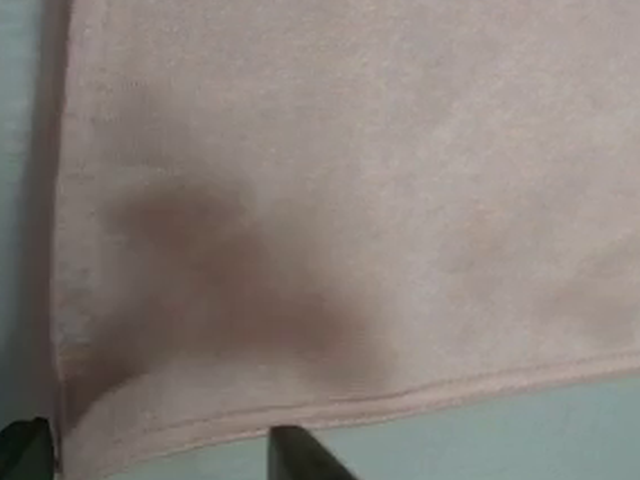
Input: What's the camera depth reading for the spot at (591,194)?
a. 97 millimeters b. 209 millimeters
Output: b. 209 millimeters
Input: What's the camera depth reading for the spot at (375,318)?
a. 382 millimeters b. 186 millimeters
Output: b. 186 millimeters
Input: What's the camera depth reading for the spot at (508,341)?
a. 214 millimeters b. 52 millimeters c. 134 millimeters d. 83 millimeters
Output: a. 214 millimeters
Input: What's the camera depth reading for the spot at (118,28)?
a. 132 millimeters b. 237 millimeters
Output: a. 132 millimeters
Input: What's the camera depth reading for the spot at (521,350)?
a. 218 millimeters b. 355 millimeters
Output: a. 218 millimeters
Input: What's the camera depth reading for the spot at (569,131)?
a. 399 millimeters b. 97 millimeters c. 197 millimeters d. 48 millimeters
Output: c. 197 millimeters
